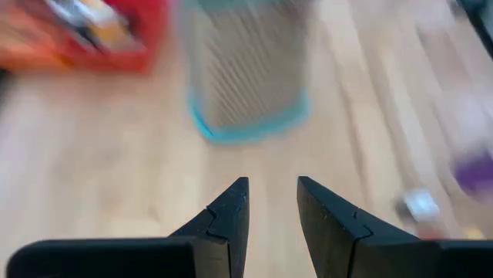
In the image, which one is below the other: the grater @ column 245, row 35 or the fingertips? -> In the image, the fingertips are below the grater @ column 245, row 35.
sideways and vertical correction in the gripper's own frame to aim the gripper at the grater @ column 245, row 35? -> Go 1.3 centimetres left and 6.7 centimetres up.
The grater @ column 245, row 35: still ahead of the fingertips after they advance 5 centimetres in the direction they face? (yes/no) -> Yes
